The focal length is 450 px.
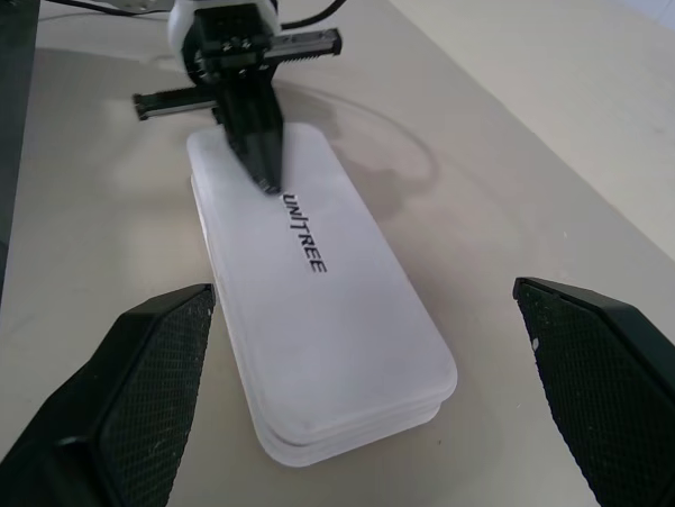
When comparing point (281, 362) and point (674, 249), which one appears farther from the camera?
point (674, 249)

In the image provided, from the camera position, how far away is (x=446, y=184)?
0.280m

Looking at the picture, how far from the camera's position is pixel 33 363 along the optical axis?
0.170m

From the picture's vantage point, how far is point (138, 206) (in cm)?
22.7

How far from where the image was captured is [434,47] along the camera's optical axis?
40.7 centimetres

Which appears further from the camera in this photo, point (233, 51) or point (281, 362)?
point (233, 51)

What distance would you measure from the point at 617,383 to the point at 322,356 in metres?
0.109

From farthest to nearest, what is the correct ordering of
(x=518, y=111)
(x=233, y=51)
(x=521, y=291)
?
(x=518, y=111) → (x=233, y=51) → (x=521, y=291)

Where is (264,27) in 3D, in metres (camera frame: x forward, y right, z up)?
(0.222, -0.037, 0.113)

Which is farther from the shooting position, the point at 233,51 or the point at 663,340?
the point at 233,51

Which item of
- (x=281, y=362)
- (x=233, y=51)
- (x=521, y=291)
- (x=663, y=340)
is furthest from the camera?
(x=233, y=51)

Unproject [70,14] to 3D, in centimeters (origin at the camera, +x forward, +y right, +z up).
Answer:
(35.0, -21.4, 19.2)

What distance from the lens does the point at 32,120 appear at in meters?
0.261

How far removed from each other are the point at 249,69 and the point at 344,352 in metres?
0.151

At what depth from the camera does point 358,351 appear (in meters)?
0.167

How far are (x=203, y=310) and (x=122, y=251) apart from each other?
137mm

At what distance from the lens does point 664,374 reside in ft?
0.200

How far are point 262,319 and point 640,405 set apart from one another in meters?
0.130

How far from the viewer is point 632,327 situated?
0.070m

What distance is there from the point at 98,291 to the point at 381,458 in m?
0.140

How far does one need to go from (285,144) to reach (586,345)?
19.8cm

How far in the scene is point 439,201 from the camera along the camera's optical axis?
0.878 feet

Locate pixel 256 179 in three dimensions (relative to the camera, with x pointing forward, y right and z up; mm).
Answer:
(216, -39, 36)
